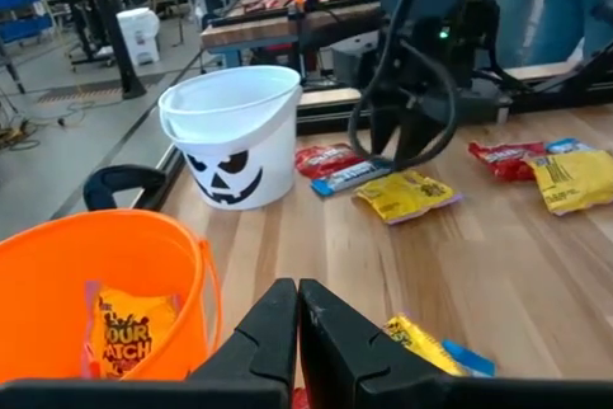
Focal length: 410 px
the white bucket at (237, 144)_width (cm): 12.5
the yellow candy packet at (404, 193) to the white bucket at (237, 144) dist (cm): 17.1
